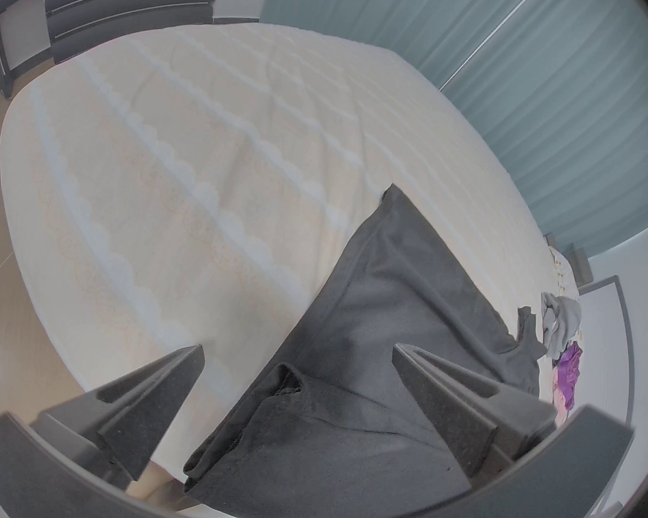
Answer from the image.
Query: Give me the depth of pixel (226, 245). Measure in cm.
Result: 13.1 cm.
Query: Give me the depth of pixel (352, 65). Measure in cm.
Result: 37.0 cm.
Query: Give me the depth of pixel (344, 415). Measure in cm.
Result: 12.5 cm.
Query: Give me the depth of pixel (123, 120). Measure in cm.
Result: 11.0 cm.
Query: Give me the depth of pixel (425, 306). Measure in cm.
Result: 19.2 cm.
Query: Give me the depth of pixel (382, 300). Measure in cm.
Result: 17.1 cm.
